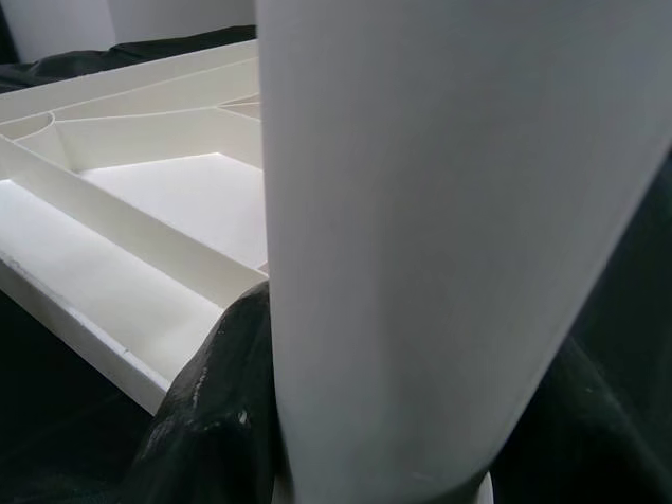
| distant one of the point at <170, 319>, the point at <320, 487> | the point at <170, 319> |
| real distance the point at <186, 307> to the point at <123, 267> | 4.2 cm |
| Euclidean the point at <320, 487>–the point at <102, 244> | 16.9 cm |
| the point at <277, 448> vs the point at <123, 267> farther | the point at <123, 267> |
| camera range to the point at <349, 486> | 6.1 cm |
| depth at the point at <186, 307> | 15.9 cm |
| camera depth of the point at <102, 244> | 19.2 cm |
